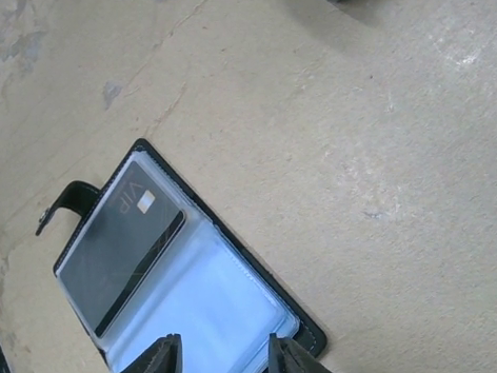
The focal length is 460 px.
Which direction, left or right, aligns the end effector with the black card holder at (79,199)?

Left

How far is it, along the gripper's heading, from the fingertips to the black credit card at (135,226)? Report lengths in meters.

0.095 meters

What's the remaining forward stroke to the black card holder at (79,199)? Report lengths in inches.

5.0 inches

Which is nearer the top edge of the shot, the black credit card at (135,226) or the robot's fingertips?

The black credit card at (135,226)

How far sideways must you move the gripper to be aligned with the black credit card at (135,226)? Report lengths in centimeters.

Left by 5.0 centimeters

